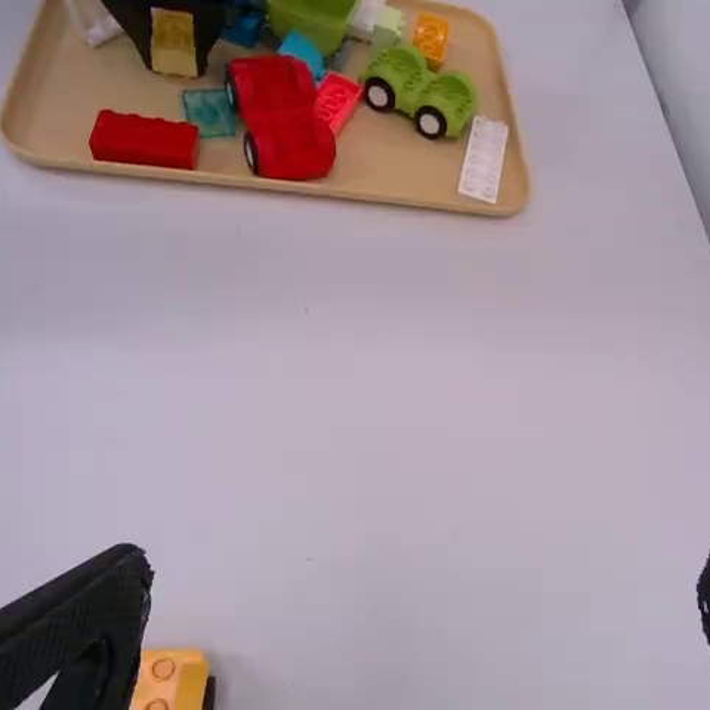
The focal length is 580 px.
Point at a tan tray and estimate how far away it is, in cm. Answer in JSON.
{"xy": [64, 80], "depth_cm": 41.9}
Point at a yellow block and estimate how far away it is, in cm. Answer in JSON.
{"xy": [173, 673], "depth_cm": 24.9}
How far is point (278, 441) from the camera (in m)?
0.333
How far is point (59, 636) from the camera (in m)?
0.073
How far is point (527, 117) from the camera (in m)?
0.536
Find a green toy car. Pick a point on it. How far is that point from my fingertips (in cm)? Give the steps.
Where the fingertips would meet: at (430, 574), depth ≈ 9.5 cm
Green toy car: at (400, 82), depth ≈ 46.8 cm
Ahead = object depth - fingertip depth = 46.8 - 9.5 = 37.3 cm
Right of the fingertips ≈ -2.2 cm
Down from the fingertips ≈ -26.2 cm
Total distance = √(ahead² + right² + down²) = √(37.3² + (-2.2)² + (-26.2)²) = 45.6 cm
